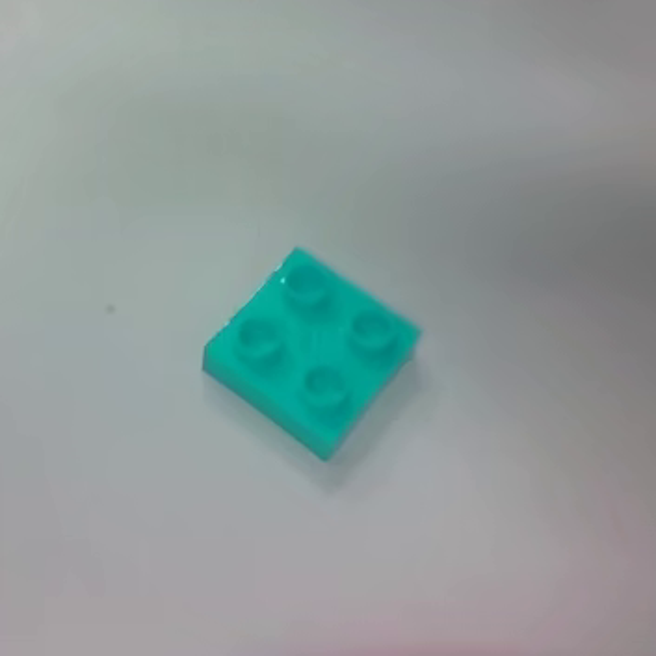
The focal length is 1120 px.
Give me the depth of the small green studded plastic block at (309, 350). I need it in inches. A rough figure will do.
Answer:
Estimated at 9 in.
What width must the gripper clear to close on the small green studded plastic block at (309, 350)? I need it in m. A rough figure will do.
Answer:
About 0.03 m across.
